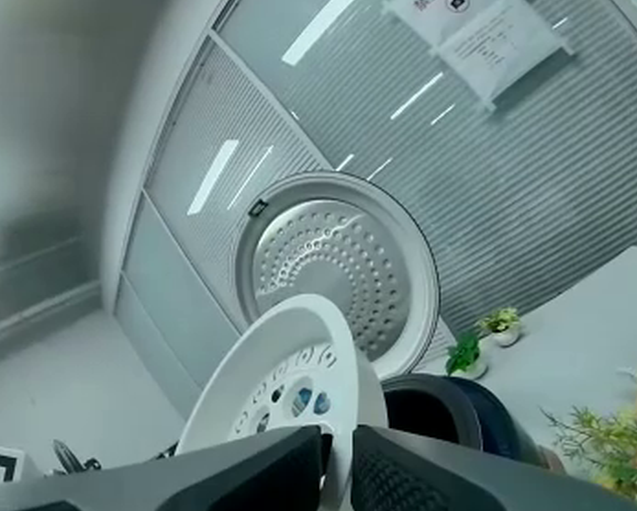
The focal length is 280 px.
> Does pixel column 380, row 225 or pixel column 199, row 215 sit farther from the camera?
pixel column 199, row 215
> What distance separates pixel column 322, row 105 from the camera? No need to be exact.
97 cm
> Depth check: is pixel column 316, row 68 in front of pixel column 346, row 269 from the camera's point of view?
no
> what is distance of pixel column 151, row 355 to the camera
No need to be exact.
260 cm
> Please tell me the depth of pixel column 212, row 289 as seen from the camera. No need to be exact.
163 cm
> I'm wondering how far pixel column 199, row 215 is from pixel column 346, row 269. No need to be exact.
140 cm
